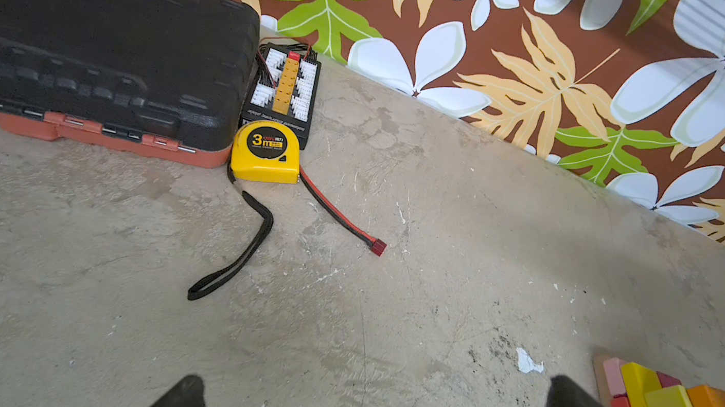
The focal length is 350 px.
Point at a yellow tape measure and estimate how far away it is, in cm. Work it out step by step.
Location: (266, 144)
Endpoints: (263, 181), (268, 121)
Apparent span = sqrt((268 - 263)^2 + (181 - 121)^2) = 60 px
Real span ≈ 5.5 cm
Distance = focal length * real span / apparent span = 350 * 5.5 / 60 = 32.1 cm
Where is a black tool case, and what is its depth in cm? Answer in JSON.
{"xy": [33, 41], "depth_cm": 23.6}
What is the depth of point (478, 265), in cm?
36.4
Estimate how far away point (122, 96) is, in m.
0.243
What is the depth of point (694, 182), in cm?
60.4
